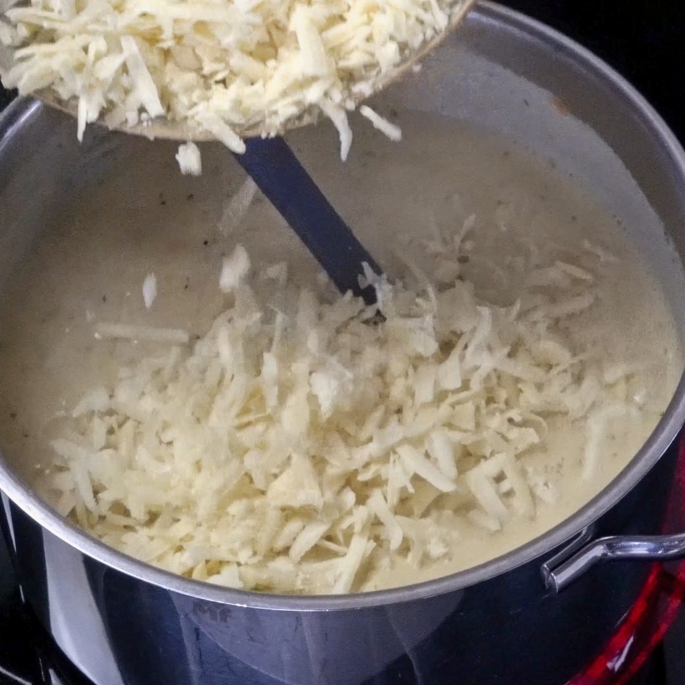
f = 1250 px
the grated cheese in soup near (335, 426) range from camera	14.3 inches
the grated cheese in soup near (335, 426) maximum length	6.5 inches
